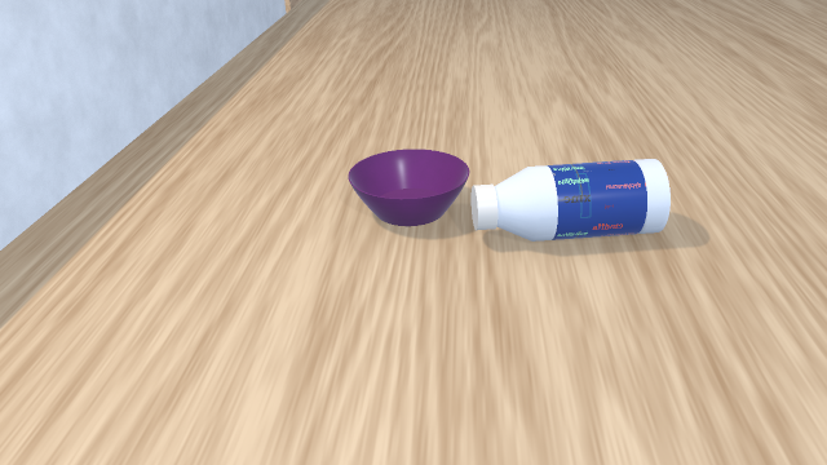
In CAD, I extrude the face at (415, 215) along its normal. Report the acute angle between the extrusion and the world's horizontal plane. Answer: 32 deg
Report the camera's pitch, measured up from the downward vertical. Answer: 61 deg
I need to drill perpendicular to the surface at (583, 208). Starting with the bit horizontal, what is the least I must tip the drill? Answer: 16 deg
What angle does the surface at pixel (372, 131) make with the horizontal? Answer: 0 deg
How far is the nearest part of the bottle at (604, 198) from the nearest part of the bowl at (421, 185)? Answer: 0.4 inches
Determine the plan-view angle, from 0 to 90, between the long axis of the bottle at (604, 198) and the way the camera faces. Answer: 87 deg
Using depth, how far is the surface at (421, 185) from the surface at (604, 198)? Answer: 6.0 inches
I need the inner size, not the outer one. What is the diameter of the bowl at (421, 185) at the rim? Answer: 3.4 inches
